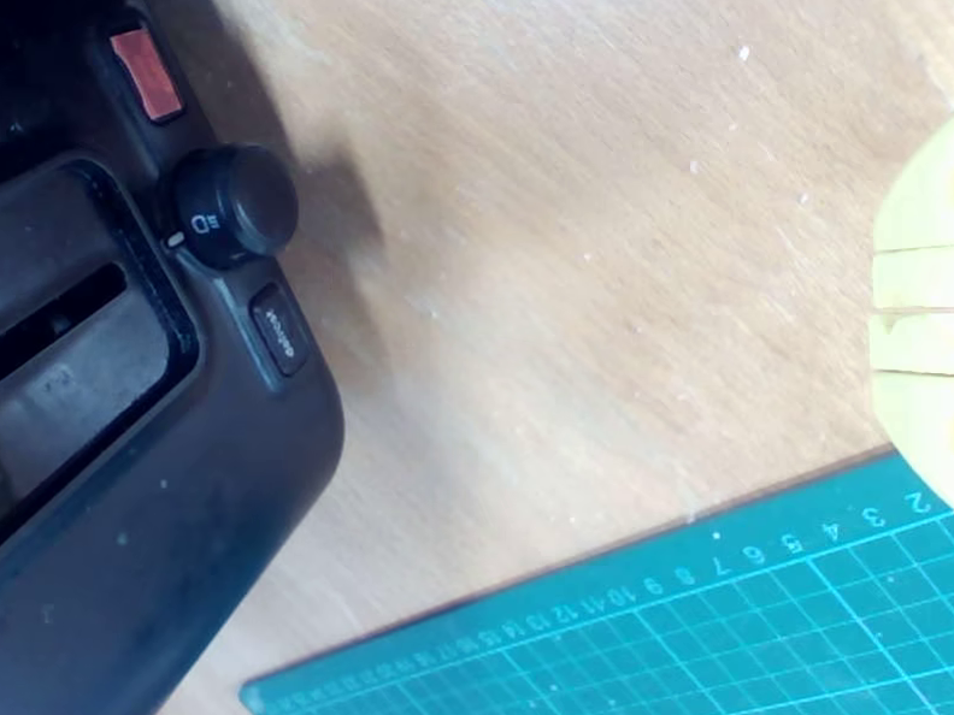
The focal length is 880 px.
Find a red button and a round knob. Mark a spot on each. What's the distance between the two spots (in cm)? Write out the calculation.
Red button: at (146, 74), depth ≈ 26.0 cm
Round knob: at (233, 206), depth ≈ 25.1 cm
Gap in the image plane ≈ 4.8 cm
Depth gap = 26.0 - 25.1 = 0.9 cm
Total distance = sqrt(gap in the image plane^2 + depth gap^2) = sqrt(4.8^2 + 0.9^2) = 4.9 cm
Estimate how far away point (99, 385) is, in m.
0.233
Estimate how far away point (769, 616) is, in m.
0.334
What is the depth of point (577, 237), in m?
0.296
